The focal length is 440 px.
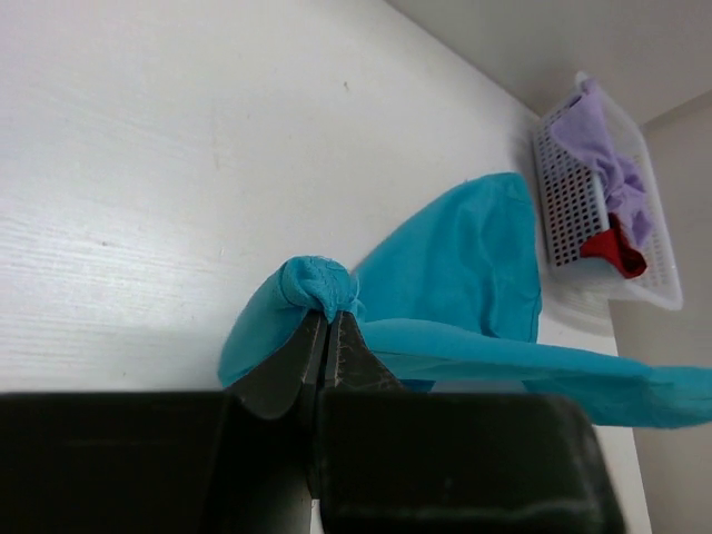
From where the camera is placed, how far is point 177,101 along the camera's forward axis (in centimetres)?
34.5

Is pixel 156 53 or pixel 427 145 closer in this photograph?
pixel 156 53

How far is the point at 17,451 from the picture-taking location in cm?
3.1

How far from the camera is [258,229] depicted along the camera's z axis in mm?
362

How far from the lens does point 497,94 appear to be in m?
0.697

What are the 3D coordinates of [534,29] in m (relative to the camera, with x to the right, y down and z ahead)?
(0.266, -0.344, 0.615)

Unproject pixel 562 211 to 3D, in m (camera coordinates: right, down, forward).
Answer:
(0.315, -0.087, 0.636)

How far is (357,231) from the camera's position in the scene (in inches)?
16.97

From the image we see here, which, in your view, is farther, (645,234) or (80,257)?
(645,234)

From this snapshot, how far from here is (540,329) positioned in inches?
23.63

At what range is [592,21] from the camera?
602 millimetres

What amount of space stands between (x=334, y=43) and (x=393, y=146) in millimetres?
129

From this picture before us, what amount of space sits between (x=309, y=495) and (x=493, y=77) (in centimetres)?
75.4

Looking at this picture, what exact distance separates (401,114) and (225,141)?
244 mm

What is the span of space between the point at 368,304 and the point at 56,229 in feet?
0.797

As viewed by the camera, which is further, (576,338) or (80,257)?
(576,338)

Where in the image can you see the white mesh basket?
(567, 206)

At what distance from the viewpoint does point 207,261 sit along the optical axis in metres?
0.328
